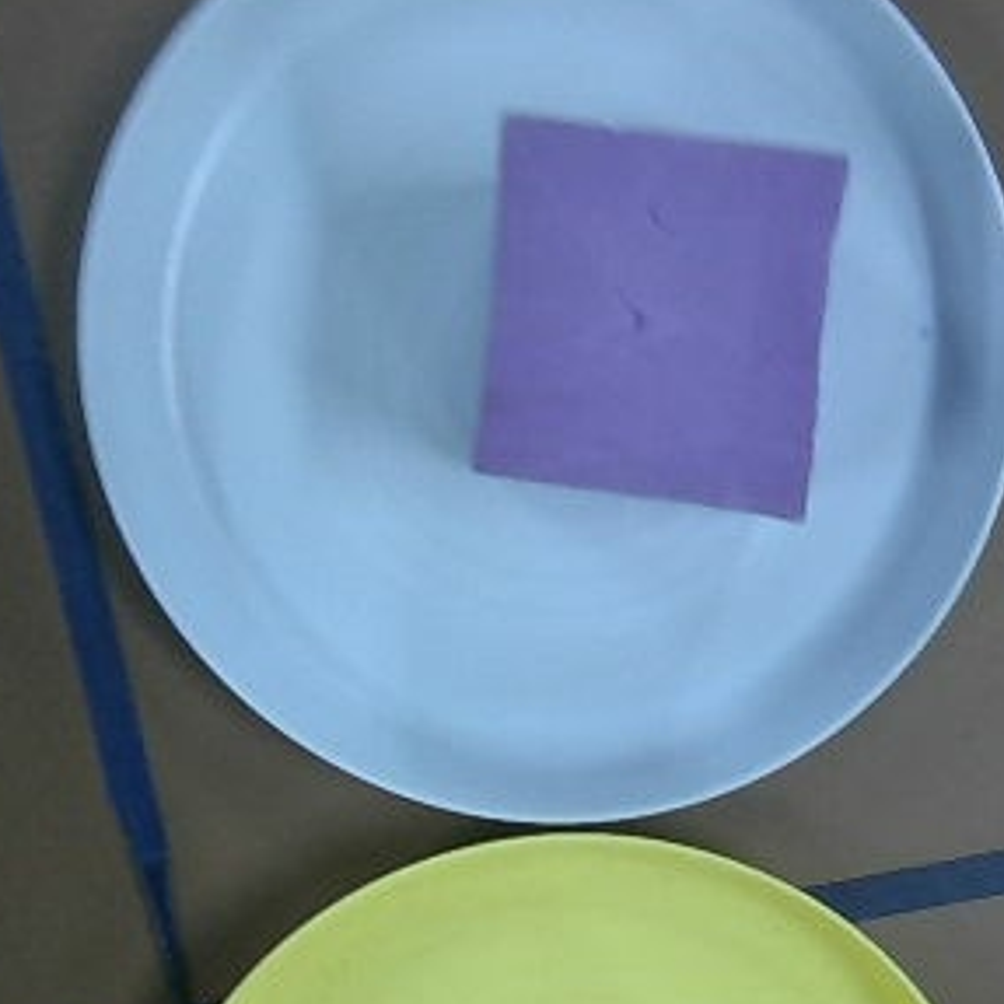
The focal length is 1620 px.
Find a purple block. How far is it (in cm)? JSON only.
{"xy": [655, 309], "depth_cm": 29.8}
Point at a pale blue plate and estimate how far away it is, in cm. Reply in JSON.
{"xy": [274, 498], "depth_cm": 35.1}
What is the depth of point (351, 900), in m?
0.353
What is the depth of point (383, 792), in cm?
36.6
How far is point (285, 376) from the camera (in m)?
0.347
